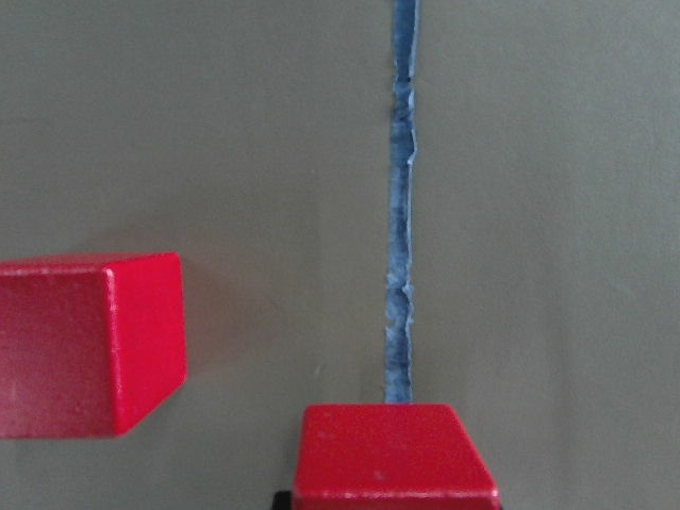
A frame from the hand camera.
<question>how far away is the spot at x=622, y=303 from the camera in this shot
(in millimetres) Use a full sentence.</question>
<answer>The camera sees the spot at x=622, y=303 at a depth of 173 mm.</answer>
<question>The spot at x=193, y=263 is less than 380 mm from camera, true? Reply YES or NO.</question>
<answer>YES</answer>
<question>Measure the straight-line distance from the spot at x=622, y=303 to the spot at x=253, y=351. (in millimetres) Reply in plain English.</question>
<answer>Straight-line distance, the spot at x=622, y=303 to the spot at x=253, y=351: 133 mm.</answer>
<question>Compute the norm of the vector from the spot at x=193, y=263 to the spot at x=481, y=420. (in millimetres) Use a full sentence.</question>
<answer>The spot at x=193, y=263 and the spot at x=481, y=420 are 120 mm apart.</answer>
<question>What's the depth to the spot at x=163, y=424 in millimetres? Use a full sentence.</question>
<answer>The estimated depth of the spot at x=163, y=424 from the camera is 187 mm.</answer>
<question>What's the distance between the spot at x=104, y=79 and the spot at x=163, y=424 in millimetres? Use a full sentence.</question>
<answer>Taking depth into account, the spot at x=104, y=79 and the spot at x=163, y=424 are 130 mm apart.</answer>
<question>What is the distance between the camera and the spot at x=104, y=79 in millimetres? Use a full sentence.</question>
<answer>Judging by eye, the spot at x=104, y=79 is 179 mm from the camera.</answer>
